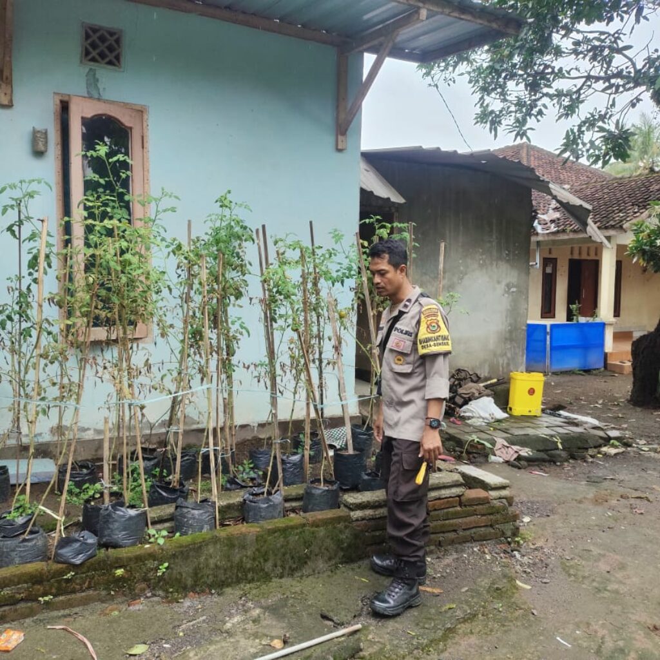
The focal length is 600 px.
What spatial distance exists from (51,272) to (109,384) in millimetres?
1032

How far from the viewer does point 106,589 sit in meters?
3.06

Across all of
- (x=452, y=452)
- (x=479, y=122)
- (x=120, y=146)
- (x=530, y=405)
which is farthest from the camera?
(x=479, y=122)

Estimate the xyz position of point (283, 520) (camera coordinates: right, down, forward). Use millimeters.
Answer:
(-272, 1111, 3520)

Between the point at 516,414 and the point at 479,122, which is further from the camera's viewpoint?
the point at 479,122

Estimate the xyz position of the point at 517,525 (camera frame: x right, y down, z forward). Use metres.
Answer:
(1.28, 1.34, 4.14)

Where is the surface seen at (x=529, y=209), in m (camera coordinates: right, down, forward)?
(3.01, -1.81, 9.09)

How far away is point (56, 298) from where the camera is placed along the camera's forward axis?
132 inches

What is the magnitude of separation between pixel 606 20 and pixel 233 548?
7304 millimetres

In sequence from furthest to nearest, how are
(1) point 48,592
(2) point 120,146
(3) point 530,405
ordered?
(3) point 530,405 → (2) point 120,146 → (1) point 48,592

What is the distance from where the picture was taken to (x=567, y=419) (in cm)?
713

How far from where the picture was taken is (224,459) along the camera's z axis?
439 centimetres

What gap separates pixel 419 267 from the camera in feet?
27.0

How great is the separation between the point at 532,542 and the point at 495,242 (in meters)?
5.62

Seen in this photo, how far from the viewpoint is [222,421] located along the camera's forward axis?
539cm

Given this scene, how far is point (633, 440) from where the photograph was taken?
6980mm

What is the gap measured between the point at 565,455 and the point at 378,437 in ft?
11.4

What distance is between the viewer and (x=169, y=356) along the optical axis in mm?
5207

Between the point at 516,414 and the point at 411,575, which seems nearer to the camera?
the point at 411,575

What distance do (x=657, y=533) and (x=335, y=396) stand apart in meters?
3.06

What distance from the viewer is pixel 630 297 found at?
51.8ft

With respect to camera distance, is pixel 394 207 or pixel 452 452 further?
pixel 394 207

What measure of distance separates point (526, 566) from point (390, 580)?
90cm
